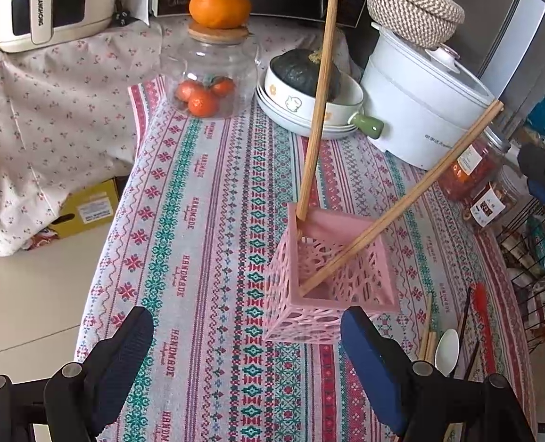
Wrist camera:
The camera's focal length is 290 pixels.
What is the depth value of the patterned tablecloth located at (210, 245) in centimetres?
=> 27.8cm.
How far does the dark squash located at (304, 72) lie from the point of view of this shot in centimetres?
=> 35.9cm.
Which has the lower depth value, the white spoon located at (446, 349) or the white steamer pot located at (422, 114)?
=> The white spoon.
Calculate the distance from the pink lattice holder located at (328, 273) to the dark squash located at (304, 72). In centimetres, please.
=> 28.3cm.
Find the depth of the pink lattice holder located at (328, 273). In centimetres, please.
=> 21.4cm.
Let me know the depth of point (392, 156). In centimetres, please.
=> 46.3cm.
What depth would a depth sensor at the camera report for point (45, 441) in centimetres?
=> 31.3cm.
